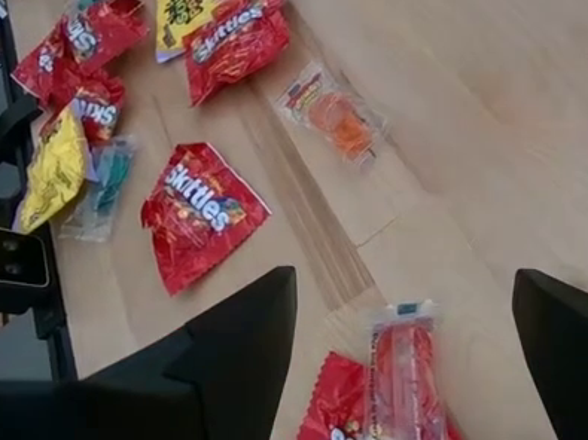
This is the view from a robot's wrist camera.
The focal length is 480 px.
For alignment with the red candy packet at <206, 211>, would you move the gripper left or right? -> left
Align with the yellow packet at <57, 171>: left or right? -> left
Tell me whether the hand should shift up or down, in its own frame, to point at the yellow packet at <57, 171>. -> down
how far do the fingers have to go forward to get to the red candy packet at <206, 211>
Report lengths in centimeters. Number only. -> 15.8
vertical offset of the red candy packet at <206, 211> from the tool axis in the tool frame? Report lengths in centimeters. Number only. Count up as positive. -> -4.7
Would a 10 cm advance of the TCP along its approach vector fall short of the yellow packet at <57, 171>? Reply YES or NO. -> YES
